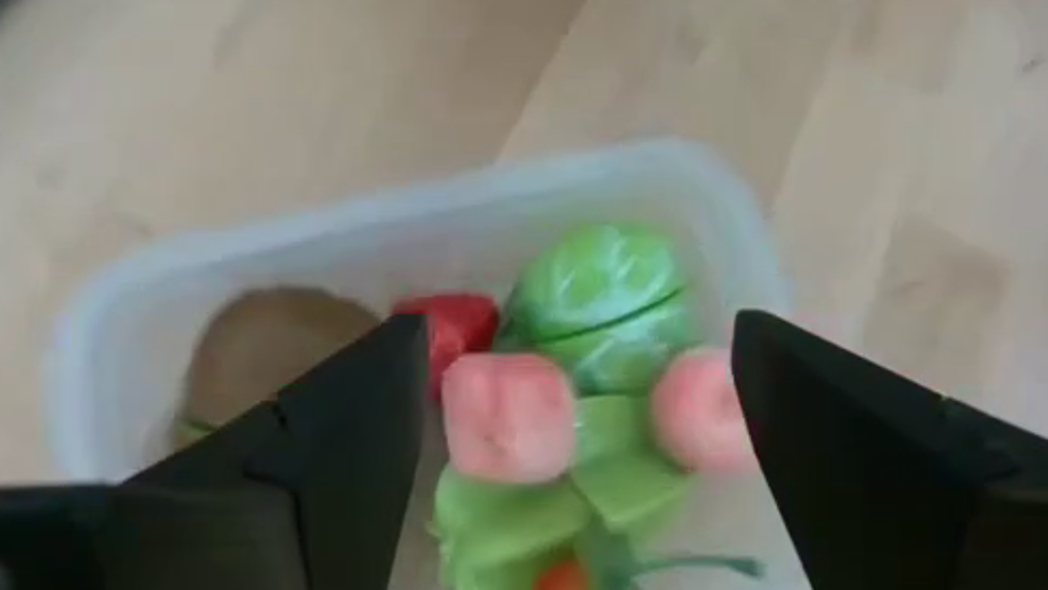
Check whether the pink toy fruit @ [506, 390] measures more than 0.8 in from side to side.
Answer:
Yes
